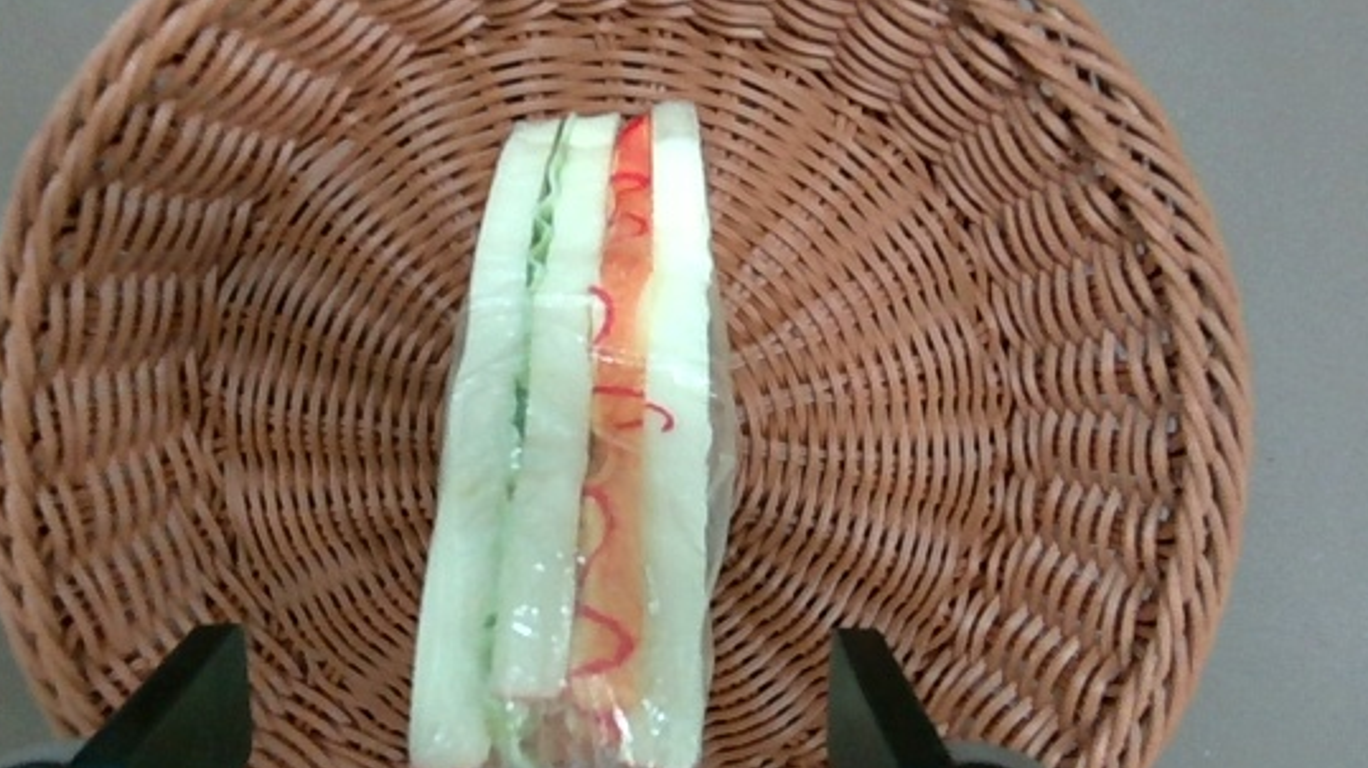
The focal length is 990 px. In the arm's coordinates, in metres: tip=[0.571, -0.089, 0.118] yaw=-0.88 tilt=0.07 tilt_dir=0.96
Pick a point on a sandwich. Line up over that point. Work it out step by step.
Sandwich: pixel (575, 492)
Where the gripper would land: (546, 641)
Offset right in the image: about 0.004 m
Offset up in the image: about 0.022 m
Image right, in the arm's axes = (cos(yaw), sin(yaw)) = (cos(-0.88), sin(-0.88)) = (0.637, -0.771)
Image up, in the arm's axes = (-sin(yaw), cos(yaw)) = (0.771, 0.637)
Move = offset right * image right + offset up * image up = 0.004 * (0.637, -0.771) + 0.022 * (0.771, 0.637) = (0.020, 0.011) m
Target = tip + move = (0.571, -0.089) + (0.020, 0.011) = (0.591, -0.078) m
Distance to move = sqrt(0.020^2 + 0.011^2) = 0.023 m
Lined up to begin with (within 0.02 m)? 0.023 >= 0.02, so no
